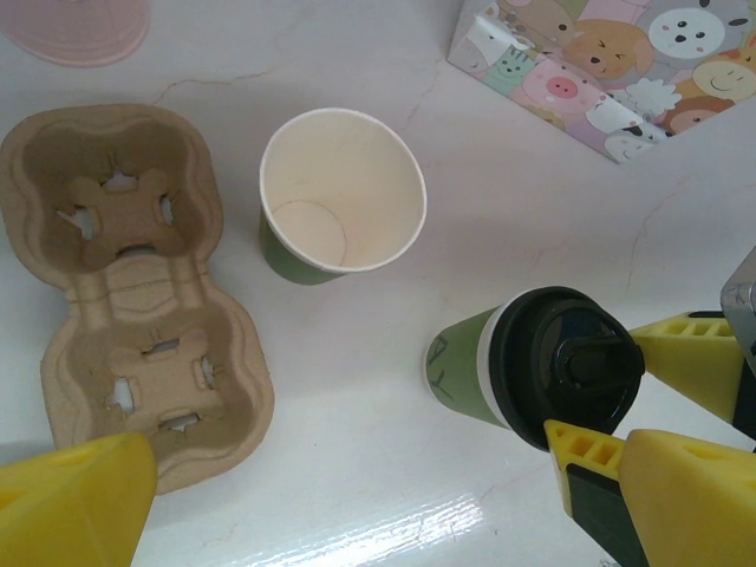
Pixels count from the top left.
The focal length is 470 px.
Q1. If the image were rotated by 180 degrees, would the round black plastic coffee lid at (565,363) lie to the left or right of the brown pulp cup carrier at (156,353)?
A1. left

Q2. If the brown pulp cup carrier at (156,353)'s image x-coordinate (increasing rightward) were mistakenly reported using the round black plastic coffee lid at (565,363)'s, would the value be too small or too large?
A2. too large

